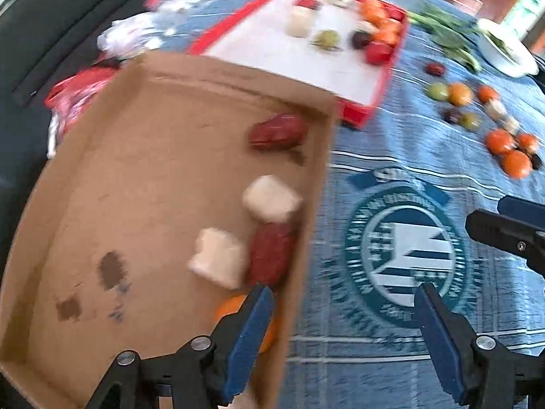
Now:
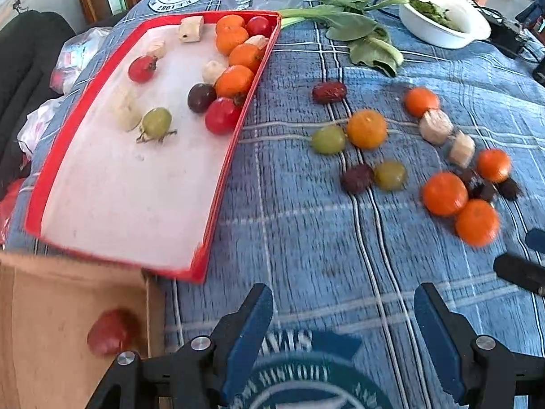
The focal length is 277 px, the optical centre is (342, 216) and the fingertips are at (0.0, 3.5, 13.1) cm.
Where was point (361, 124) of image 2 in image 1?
[457, 89]
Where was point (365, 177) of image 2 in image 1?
[456, 117]
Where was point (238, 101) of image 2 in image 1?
[389, 50]
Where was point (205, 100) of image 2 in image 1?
[362, 41]
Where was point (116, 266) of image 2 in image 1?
[316, 88]
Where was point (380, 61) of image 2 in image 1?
[468, 62]
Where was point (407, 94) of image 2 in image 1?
[479, 87]
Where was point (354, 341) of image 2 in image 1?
[447, 197]
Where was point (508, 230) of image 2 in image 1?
[532, 183]
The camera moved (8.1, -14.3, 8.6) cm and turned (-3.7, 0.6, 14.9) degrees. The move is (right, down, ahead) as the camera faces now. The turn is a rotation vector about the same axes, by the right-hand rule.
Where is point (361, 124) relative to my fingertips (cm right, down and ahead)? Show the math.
Same point in image 1: (457, 89)
Lens distortion: too large to triangulate
Estimated depth ≈ 20.8 cm
Right of the camera ≈ 1.4 cm
Down from the camera ≈ -7.2 cm
From the fingertips = (right, down, depth) − fingertips = (1.4, -7.2, 20.8) − (0.0, 3.5, 13.1) = (1.4, -10.7, 7.7) cm
Would closing now pinch that exact spot? no
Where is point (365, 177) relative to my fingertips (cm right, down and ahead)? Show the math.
Same point in image 1: (456, 117)
Lens distortion: too large to triangulate
Estimated depth ≈ 20.3 cm
Right of the camera = (x − centre x) × depth / focal length = (365 − 342) × 20.3 / 277 = 1.7 cm
Down from the camera = (y − centre y) × depth / focal length = (177 − 216) × 20.3 / 277 = -2.9 cm
From the fingertips = (right, down, depth) − fingertips = (1.7, -2.9, 20.3) − (0.0, 3.5, 13.1) = (1.7, -6.4, 7.2) cm
Would closing now pinch that exact spot? no
